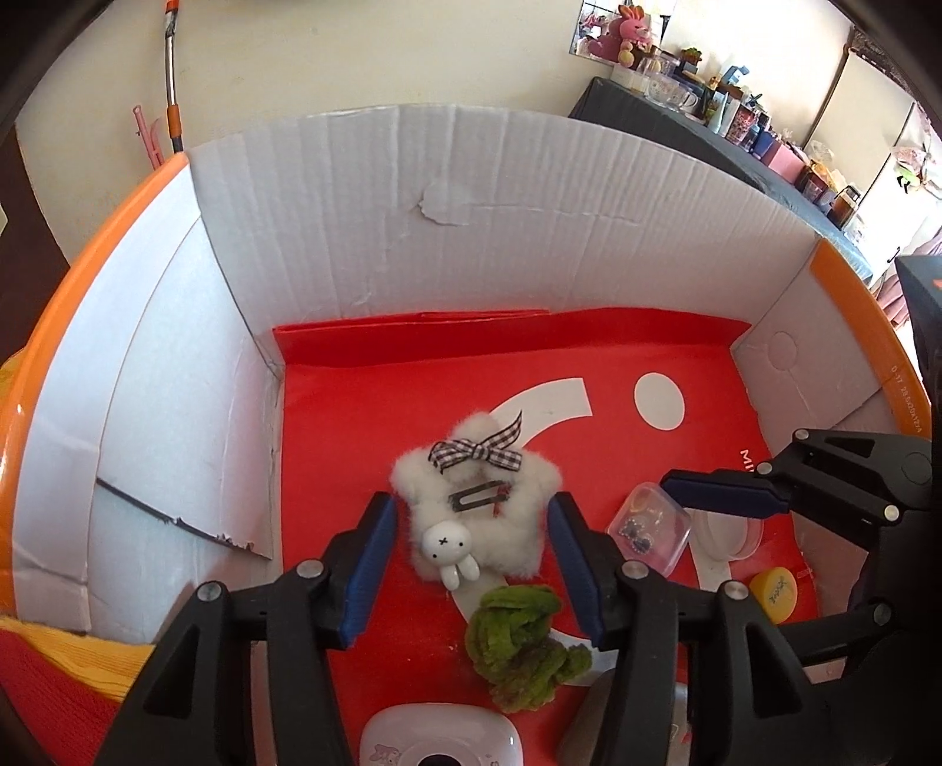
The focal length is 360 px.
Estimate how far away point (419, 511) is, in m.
0.115
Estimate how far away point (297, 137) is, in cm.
6.6
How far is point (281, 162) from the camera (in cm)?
7.0
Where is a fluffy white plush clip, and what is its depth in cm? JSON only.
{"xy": [478, 453], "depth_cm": 12.3}
